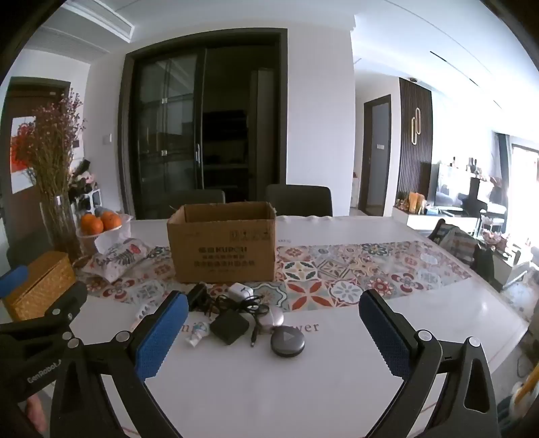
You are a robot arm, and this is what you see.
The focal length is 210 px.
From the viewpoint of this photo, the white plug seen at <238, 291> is 14.3 in away.
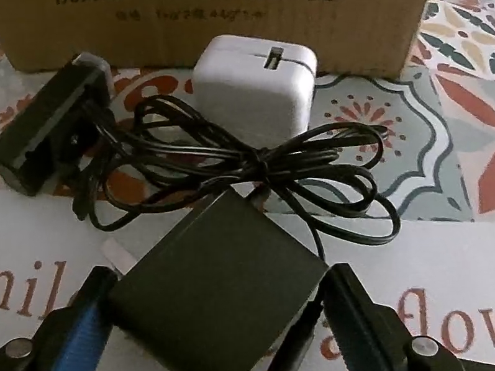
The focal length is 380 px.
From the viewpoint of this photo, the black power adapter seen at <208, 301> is 3.7 in away.
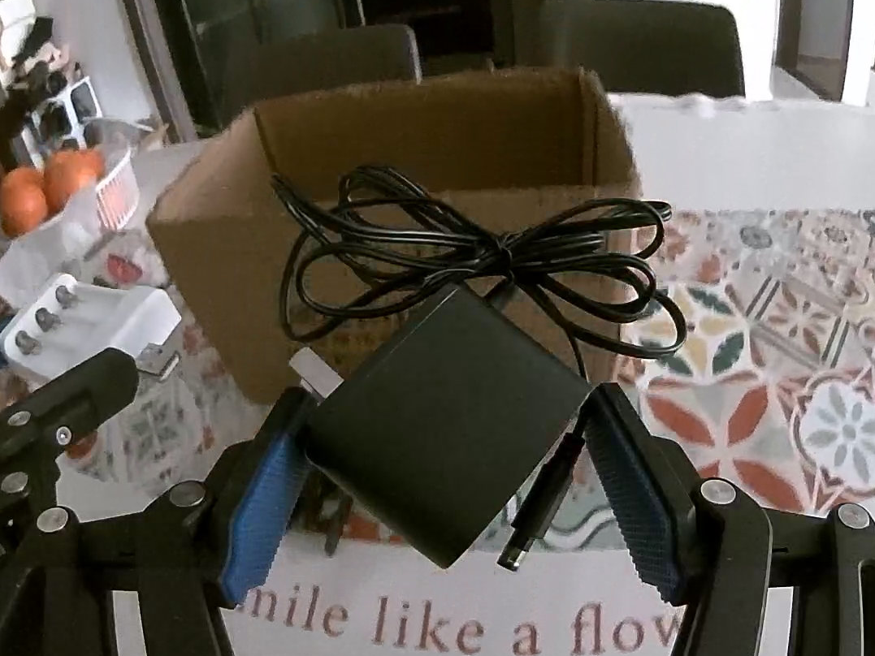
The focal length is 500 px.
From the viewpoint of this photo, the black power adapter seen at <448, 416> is 3.5 in away.
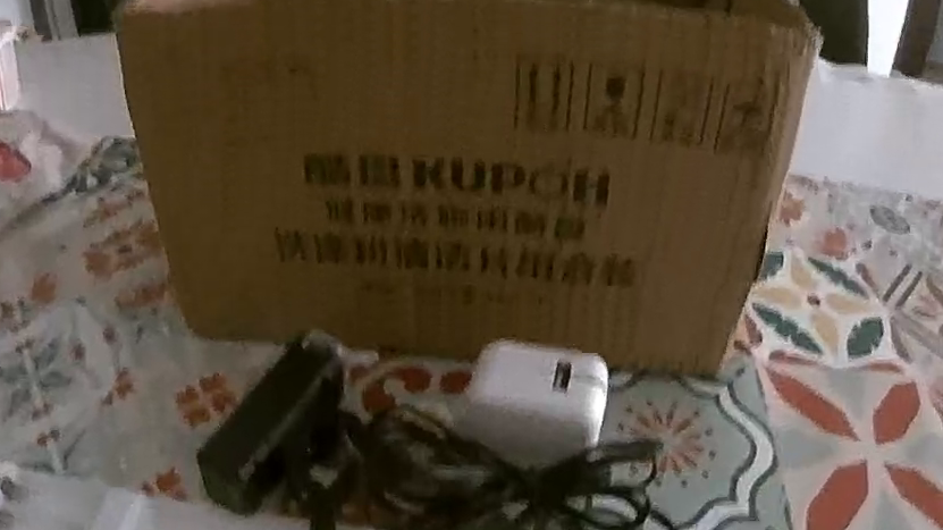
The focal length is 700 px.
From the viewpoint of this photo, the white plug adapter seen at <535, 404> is 8.3 in away.
